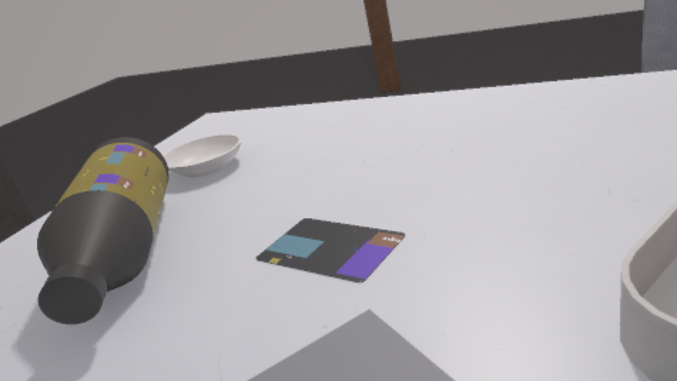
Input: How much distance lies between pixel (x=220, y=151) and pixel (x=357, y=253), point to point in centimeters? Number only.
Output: 26.7
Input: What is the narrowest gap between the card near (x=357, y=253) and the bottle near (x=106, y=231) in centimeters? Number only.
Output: 6.8
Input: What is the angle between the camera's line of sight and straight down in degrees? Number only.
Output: 65
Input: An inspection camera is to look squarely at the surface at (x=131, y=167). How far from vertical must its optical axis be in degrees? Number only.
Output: 42
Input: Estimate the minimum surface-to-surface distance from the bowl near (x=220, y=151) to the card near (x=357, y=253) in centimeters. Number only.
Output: 14.3
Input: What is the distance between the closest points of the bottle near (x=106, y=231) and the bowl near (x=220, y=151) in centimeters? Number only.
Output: 1.8
